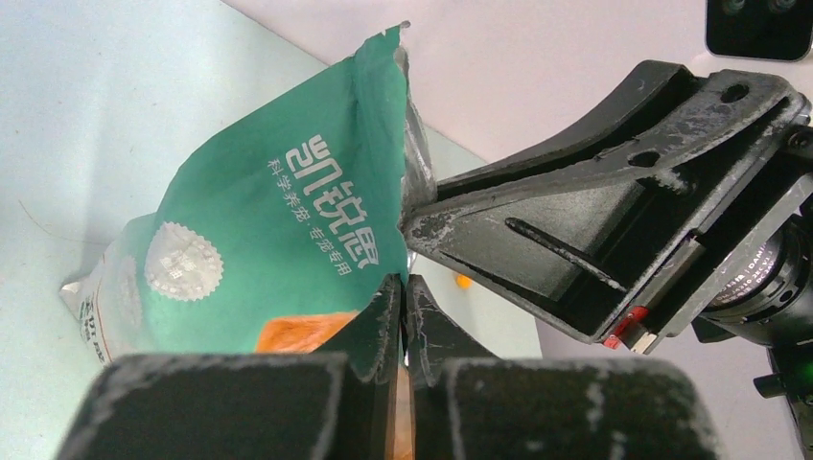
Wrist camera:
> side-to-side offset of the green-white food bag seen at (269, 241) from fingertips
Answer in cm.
left: 5.8 centimeters
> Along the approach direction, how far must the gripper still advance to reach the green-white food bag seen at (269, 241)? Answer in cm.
approx. 2.9 centimeters
